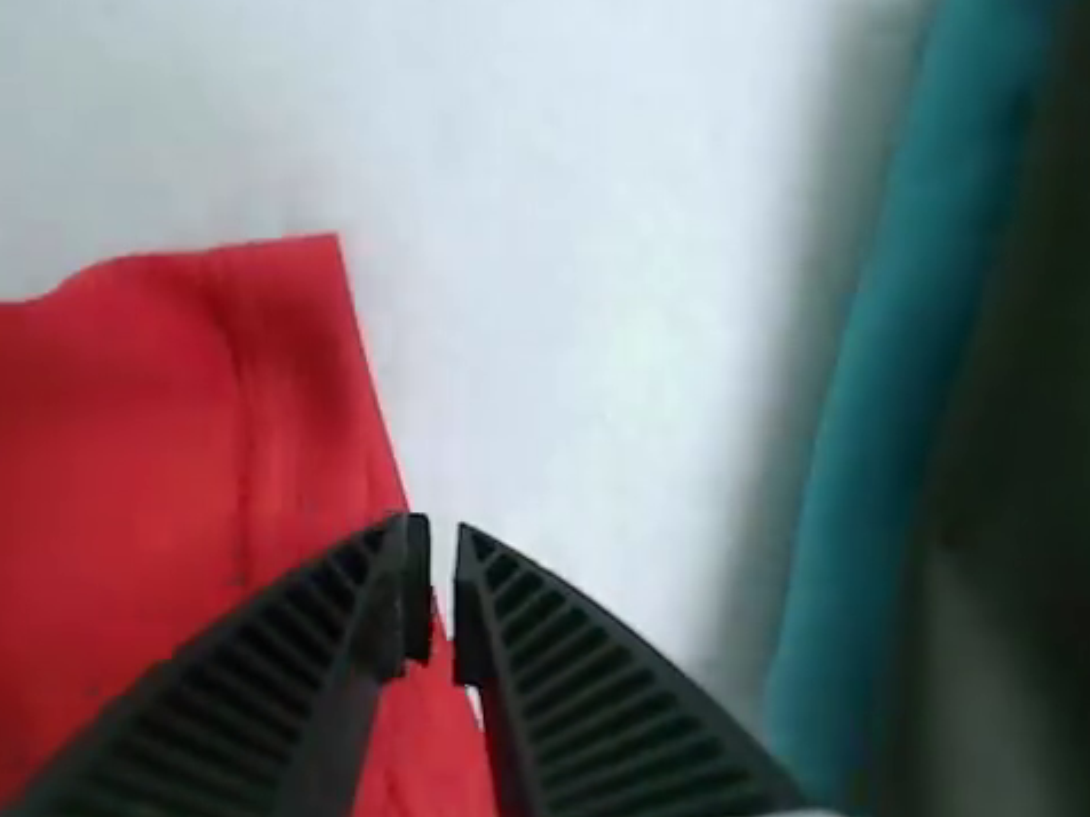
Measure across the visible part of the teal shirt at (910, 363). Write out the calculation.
Actual size ~ 1.7 cm
Edges: (838, 346), (956, 374)
Apparent size = sqrt((956 - 838)**2 + (374 - 346)**2) = 121 px
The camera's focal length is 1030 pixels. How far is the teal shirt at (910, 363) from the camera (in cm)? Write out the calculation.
Distance from the camera = focal length * actual size / apparent size = 1030 * 1.7 / 121 = 14.5 cm
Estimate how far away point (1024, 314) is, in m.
0.119
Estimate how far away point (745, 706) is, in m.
0.170
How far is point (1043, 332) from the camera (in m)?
0.118
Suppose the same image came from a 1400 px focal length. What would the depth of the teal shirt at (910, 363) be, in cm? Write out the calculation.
Distance from the camera = focal length * actual size / apparent size = 1400 * 1.7 / 121 = 19.7 cm
